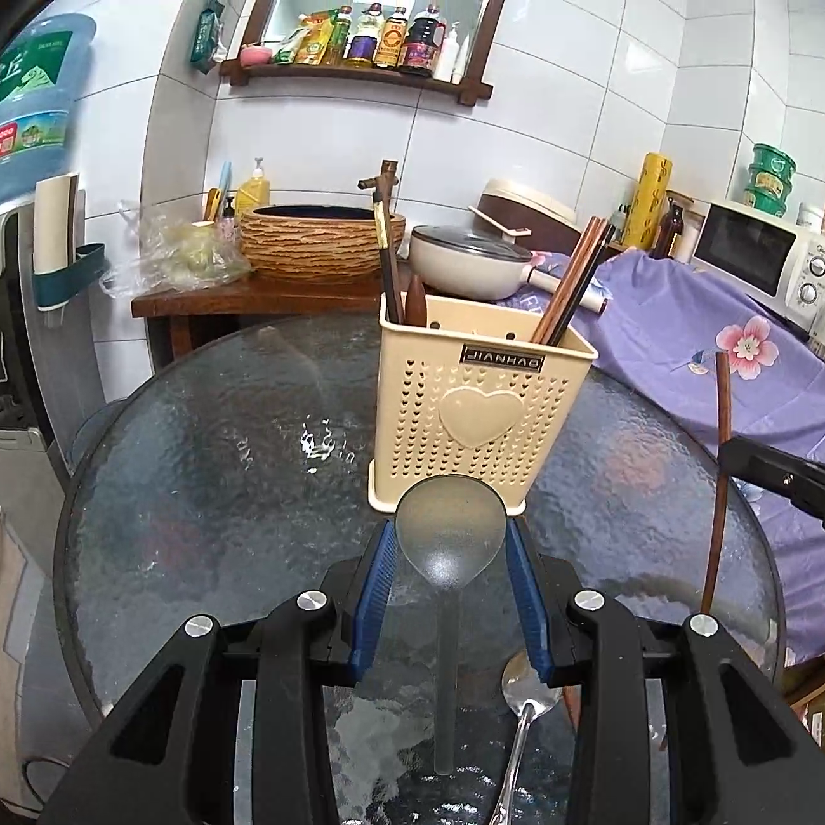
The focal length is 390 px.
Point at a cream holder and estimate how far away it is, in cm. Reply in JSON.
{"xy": [480, 413], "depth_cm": 25.7}
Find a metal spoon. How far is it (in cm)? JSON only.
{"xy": [527, 692], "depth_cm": 20.1}
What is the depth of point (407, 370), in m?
0.232
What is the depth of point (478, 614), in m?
0.246
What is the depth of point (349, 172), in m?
0.918
